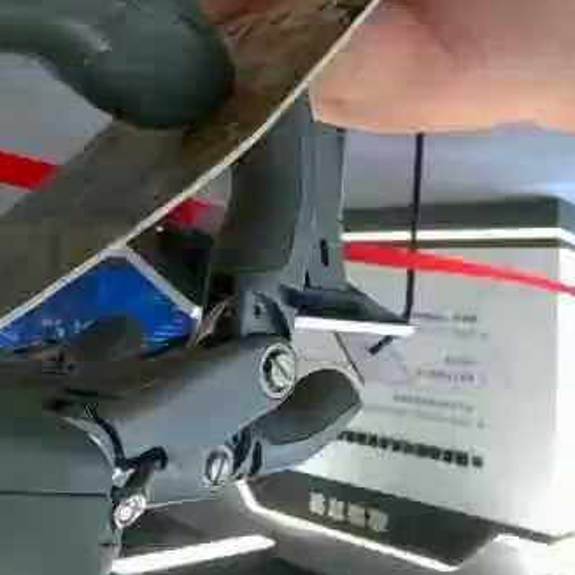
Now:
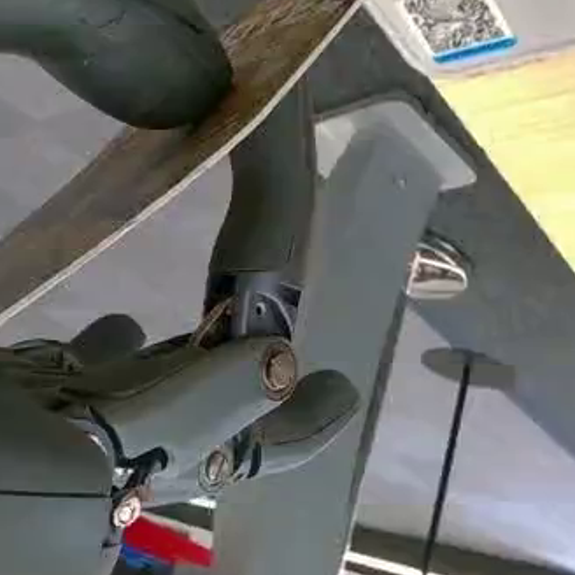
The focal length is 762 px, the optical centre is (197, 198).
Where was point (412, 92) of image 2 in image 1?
out of view
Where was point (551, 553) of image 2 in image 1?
[525, 183]
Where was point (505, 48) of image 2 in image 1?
out of view
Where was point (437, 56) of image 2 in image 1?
out of view
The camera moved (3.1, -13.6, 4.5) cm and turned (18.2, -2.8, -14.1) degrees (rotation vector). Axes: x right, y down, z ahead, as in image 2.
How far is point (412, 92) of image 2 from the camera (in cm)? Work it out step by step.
Same point in image 1: out of view, so can't triangulate
Depth by eye: about 140.4 cm
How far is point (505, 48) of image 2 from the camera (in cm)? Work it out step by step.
Same point in image 1: out of view, so can't triangulate
Depth by eye: about 18.4 cm
